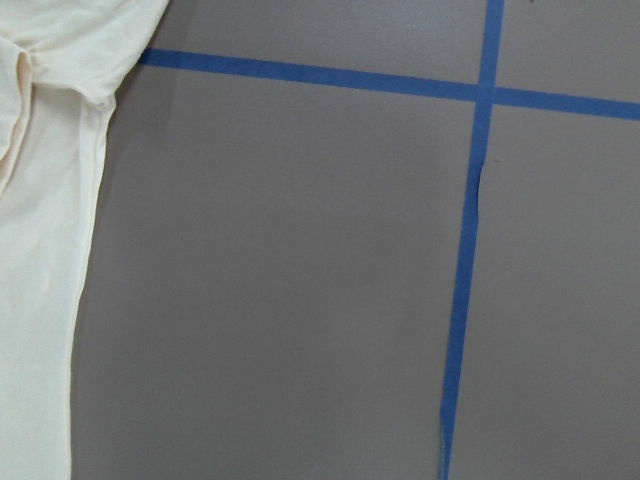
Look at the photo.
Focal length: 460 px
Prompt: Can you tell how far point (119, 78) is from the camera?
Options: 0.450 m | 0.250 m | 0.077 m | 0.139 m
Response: 0.250 m

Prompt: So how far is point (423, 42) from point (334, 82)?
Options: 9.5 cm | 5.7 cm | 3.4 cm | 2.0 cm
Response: 5.7 cm

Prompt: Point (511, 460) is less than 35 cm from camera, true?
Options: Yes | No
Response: Yes

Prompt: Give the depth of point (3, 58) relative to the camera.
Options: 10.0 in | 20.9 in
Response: 10.0 in

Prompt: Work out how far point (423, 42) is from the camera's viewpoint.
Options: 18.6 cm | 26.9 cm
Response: 26.9 cm

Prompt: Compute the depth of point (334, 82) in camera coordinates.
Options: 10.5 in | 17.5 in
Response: 10.5 in

